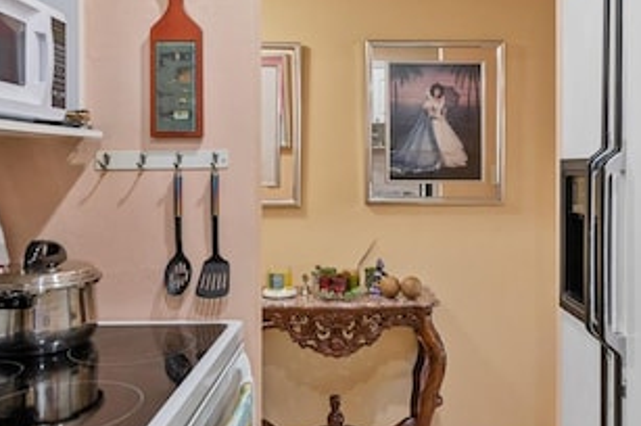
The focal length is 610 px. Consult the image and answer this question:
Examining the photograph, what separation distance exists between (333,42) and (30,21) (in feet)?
5.93

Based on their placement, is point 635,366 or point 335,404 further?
point 335,404

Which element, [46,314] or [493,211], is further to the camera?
[493,211]

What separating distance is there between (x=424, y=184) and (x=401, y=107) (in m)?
0.40

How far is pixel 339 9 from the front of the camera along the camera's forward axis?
9.61ft

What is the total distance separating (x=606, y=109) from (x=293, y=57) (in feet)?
6.32

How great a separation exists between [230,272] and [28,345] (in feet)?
1.62

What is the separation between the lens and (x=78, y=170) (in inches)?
65.4

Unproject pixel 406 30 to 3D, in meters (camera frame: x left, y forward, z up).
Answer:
(-0.43, 2.91, 0.91)

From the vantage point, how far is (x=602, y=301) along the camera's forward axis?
1243mm

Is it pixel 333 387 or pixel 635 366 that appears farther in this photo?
pixel 333 387

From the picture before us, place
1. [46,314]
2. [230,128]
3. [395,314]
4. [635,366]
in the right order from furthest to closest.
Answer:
[395,314] > [230,128] > [46,314] > [635,366]

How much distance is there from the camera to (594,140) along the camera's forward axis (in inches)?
50.9

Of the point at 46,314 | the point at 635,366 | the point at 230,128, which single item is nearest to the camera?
the point at 635,366

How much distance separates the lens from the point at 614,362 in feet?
4.02

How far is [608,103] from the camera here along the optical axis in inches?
47.5

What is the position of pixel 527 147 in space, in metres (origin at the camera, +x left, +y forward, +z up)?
(-1.04, 2.93, 0.33)

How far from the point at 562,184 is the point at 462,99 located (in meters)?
1.47

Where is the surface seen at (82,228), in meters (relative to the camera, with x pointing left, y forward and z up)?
(0.62, 1.67, -0.03)

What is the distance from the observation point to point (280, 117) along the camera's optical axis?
9.65ft

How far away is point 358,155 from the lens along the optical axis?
2.98m

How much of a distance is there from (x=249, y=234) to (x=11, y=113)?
0.64 m

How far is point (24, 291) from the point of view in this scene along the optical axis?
1.30 meters
